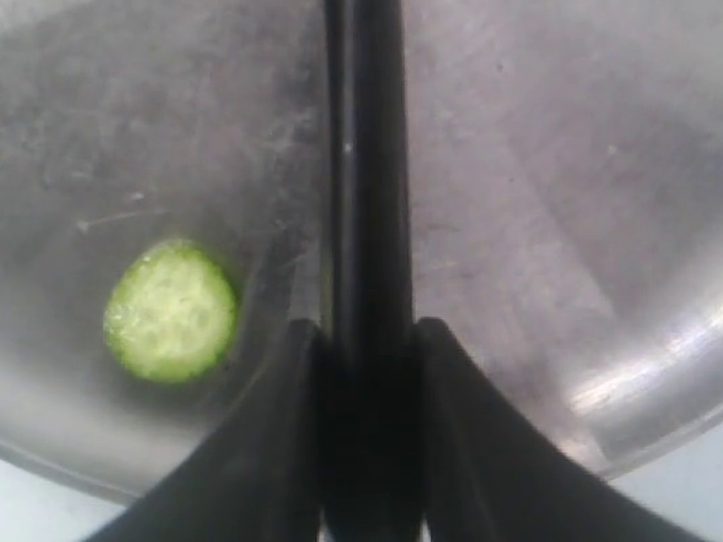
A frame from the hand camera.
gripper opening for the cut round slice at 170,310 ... 27 millimeters.
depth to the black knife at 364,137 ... 109 millimeters.
